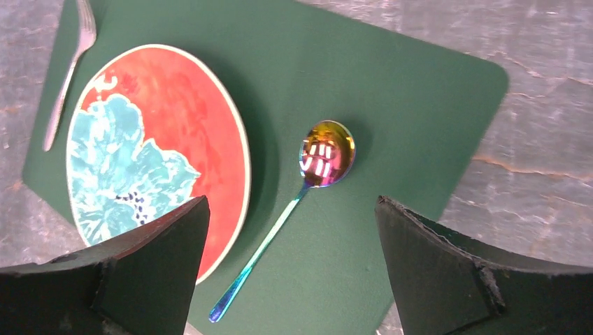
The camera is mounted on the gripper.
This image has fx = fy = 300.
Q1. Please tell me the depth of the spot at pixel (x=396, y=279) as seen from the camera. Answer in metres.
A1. 0.118 m or so.

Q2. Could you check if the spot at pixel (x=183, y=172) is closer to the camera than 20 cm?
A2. No.

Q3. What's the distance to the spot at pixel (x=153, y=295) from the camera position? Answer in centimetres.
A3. I'd say 8.9 cm.

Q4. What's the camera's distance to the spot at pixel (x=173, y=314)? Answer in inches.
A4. Approximately 4.1 in.

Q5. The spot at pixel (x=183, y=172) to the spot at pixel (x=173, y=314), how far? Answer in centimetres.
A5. ~18.0 cm

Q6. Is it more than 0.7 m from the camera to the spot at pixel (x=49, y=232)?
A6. No.

